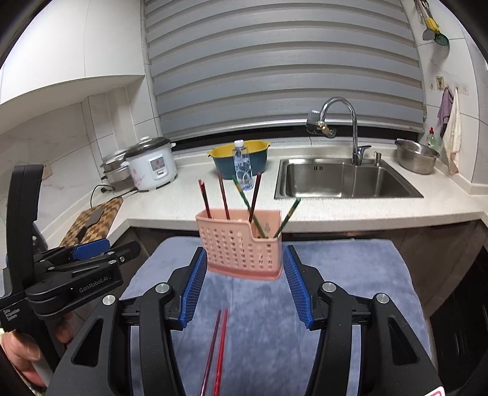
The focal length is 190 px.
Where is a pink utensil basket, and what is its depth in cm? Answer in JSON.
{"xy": [236, 252], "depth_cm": 40.0}
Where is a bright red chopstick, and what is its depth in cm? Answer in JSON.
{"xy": [226, 311], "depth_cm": 33.9}
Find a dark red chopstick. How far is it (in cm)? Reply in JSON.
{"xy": [214, 337], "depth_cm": 28.6}
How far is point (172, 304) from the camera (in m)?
0.070
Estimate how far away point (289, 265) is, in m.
0.107
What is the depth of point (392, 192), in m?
0.662
